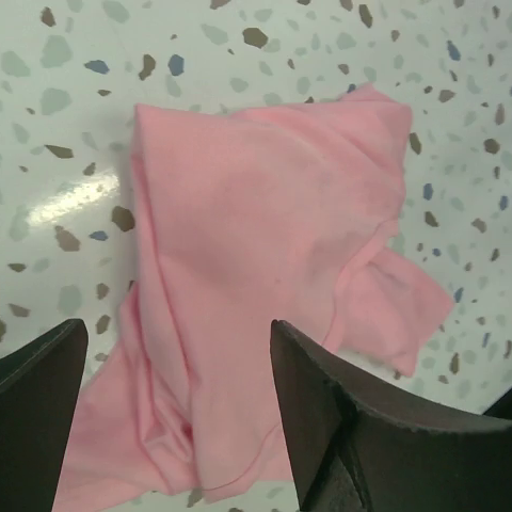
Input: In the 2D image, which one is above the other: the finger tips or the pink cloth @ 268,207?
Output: the pink cloth @ 268,207
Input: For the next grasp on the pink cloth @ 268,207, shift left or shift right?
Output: right
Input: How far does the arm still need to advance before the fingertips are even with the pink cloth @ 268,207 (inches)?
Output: ~5.0 inches
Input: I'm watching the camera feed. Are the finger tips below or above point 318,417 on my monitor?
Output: above
